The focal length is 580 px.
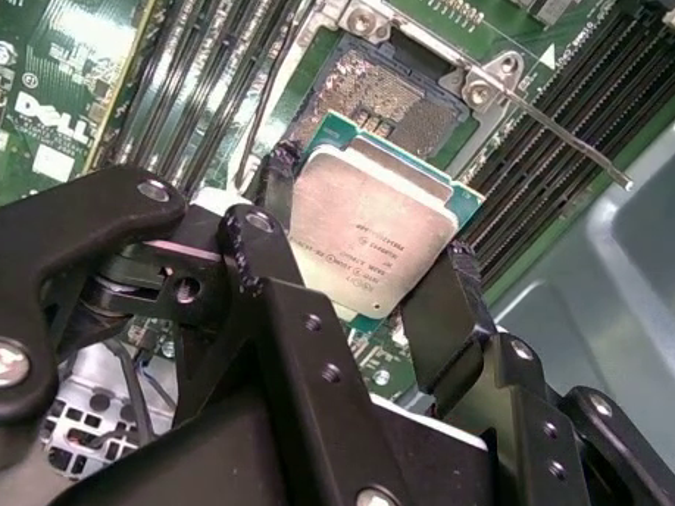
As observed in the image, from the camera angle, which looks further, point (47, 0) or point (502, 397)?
point (47, 0)

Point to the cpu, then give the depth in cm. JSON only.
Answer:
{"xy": [378, 224], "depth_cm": 15.1}

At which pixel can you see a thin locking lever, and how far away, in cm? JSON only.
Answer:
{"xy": [596, 155], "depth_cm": 21.0}

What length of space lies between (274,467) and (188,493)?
0.01 meters

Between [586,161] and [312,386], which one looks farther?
[586,161]

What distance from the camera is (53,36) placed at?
0.621 ft

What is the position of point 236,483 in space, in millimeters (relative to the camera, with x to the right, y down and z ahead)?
(-11, 26, 65)

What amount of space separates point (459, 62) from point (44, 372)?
16.4cm

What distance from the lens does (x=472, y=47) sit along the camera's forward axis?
0.19 m

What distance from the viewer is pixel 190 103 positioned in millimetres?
201

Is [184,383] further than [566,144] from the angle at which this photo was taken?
No

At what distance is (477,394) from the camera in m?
0.11

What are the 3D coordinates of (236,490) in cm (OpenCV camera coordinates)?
(-1.1, 2.6, 6.4)

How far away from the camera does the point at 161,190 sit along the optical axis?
10.6cm

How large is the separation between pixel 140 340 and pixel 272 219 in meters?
0.17

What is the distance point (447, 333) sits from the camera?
0.446 ft

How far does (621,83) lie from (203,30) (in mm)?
140

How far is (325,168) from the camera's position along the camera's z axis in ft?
0.45

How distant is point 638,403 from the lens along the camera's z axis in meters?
0.17
